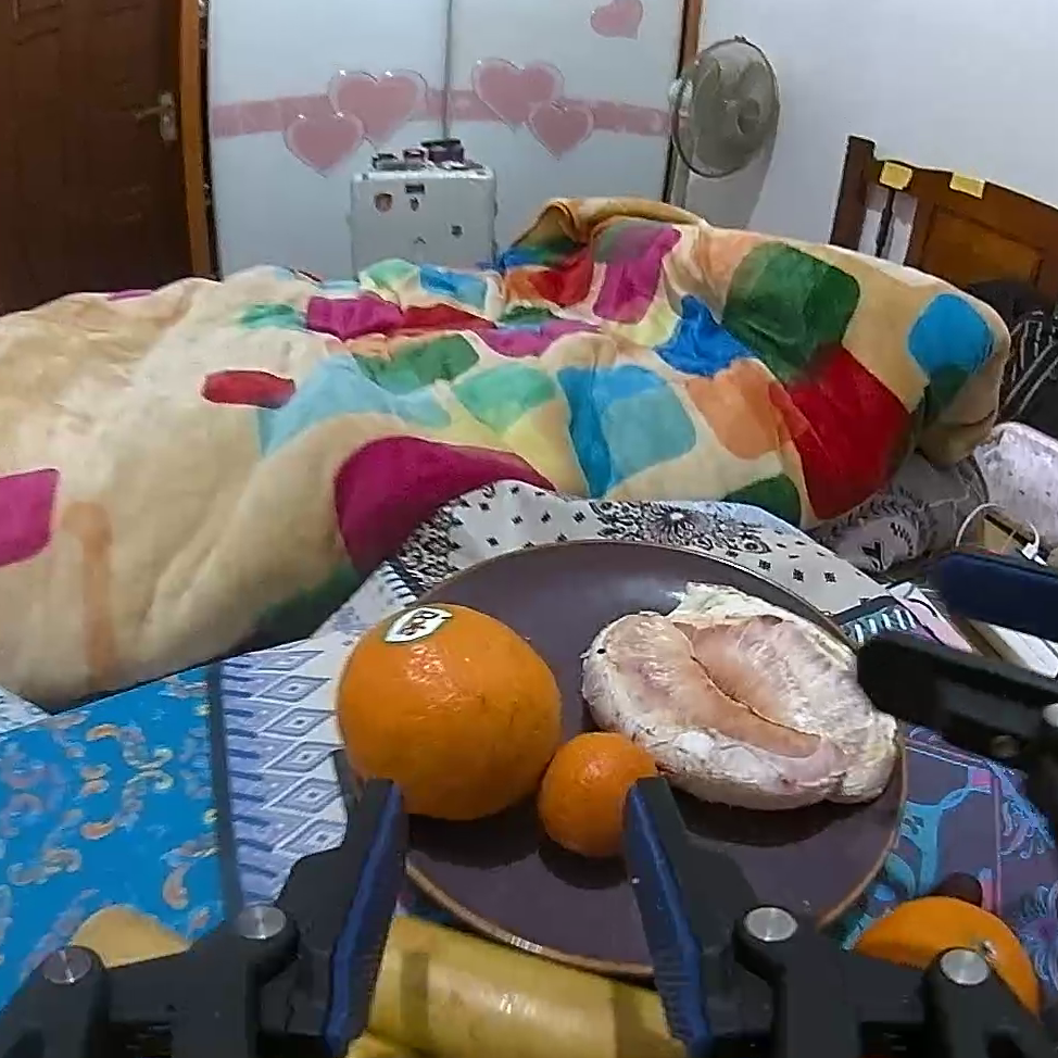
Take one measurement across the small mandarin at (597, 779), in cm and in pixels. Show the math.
Actual span ≈ 3.6 cm
Edges: (564, 848), (619, 735)
Span in the image = √((619 - 564)² + (848 - 735)²) = 126 px
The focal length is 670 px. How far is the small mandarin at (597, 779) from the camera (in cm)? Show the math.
Depth = focal length · actual span / span in the image = 670 · 3.6 / 126 = 19.1 cm
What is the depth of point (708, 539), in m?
0.333
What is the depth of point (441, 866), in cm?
18.0
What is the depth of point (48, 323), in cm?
57.4
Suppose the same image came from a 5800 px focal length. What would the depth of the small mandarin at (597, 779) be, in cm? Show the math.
Depth = focal length · actual span / span in the image = 5800 · 3.6 / 126 = 165.7 cm
